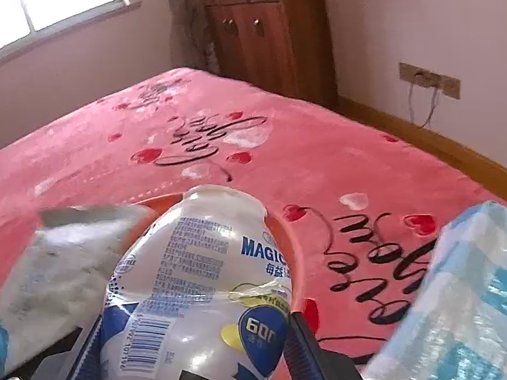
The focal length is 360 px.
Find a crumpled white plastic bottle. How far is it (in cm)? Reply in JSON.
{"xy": [198, 312], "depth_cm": 10.2}
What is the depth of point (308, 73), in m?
1.780
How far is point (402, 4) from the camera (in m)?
1.173
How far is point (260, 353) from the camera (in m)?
0.098
